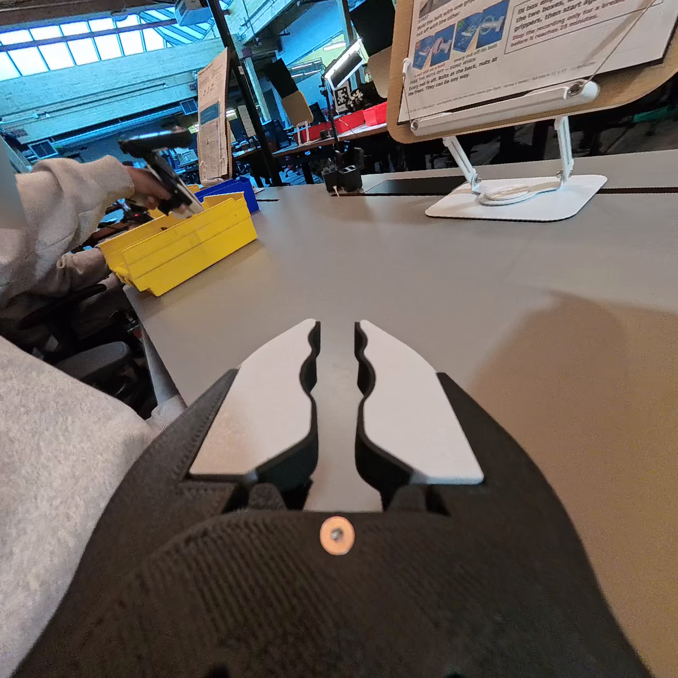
The bare grey counter seen at (403, 264) is at a depth of 0.40 m.
Pixel (577, 344) sits 0.23 m from the camera.
The estimated depth of pixel (668, 144) from the camera is 2.14 m.
From the lens, pixel (296, 108) is about 2.46 m away.
